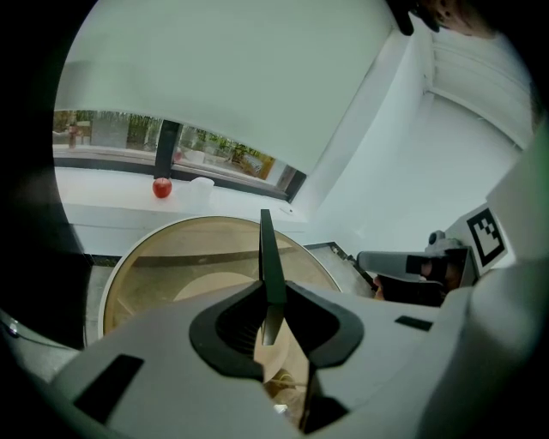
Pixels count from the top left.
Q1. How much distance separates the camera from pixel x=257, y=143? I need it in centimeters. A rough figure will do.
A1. Roughly 59 cm from the viewpoint.

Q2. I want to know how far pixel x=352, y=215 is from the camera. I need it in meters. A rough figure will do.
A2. 1.43 m.

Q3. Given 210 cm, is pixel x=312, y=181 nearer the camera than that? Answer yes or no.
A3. yes

